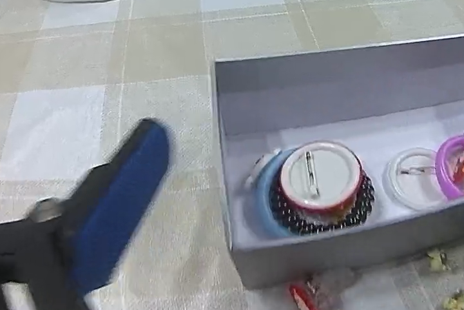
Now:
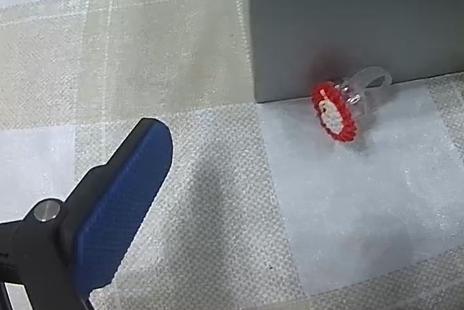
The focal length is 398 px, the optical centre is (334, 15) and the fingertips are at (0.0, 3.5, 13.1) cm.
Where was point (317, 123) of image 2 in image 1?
[293, 306]
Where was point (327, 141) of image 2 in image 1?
out of view
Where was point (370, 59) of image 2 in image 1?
[335, 262]
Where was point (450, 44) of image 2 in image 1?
[405, 244]
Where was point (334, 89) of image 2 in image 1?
[304, 289]
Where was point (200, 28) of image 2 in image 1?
[195, 222]
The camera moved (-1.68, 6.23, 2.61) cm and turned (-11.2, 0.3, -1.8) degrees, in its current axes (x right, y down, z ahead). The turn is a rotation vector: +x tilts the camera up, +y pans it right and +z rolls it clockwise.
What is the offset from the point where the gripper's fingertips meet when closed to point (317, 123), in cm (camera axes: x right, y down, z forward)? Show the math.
In image 1: (293, 306)
Lens distortion: too large to triangulate
Estimated depth ≈ 14.6 cm
Right of the camera = (x - centre x) * depth / focal length = (317 - 334) * 14.6 / 398 = -0.6 cm
Down from the camera = (y - centre y) * depth / focal length = (123 - 15) * 14.6 / 398 = 4.0 cm
Offset = (right, down, depth) - fingertips = (-0.6, 4.0, 14.6) - (0.0, 3.5, 13.1) = (-0.6, 0.5, 1.5) cm
Between the fingers? maybe
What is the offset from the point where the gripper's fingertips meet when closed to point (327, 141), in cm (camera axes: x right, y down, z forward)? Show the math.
In image 1: out of view, so can't triangulate
Estimated depth ≈ 14.1 cm
Right of the camera = (x - centre x) * depth / focal length = (327 - 334) * 14.1 / 398 = -0.2 cm
Down from the camera = (y - centre y) * depth / focal length = (141 - 15) * 14.1 / 398 = 4.5 cm
Offset = (right, down, depth) - fingertips = (-0.2, 4.5, 14.1) - (0.0, 3.5, 13.1) = (-0.2, 1.0, 1.0) cm
Between the fingers? maybe
